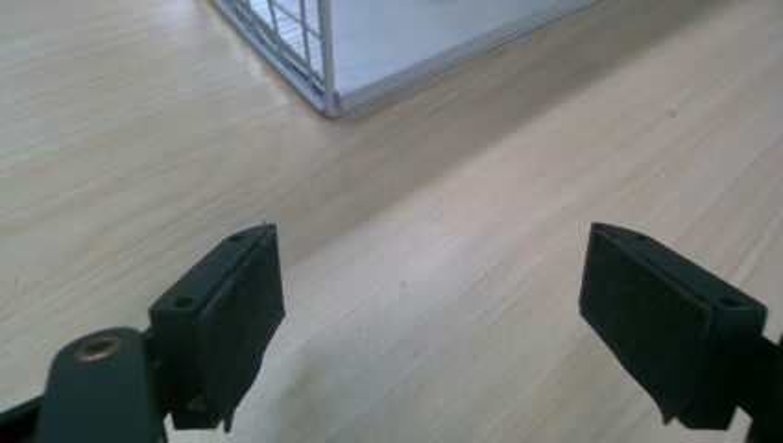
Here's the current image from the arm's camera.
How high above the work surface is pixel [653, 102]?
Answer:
0.0 cm
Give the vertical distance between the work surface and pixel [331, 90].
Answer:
1.8 cm
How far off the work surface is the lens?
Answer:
13.1 cm
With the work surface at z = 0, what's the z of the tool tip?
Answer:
3.4 cm
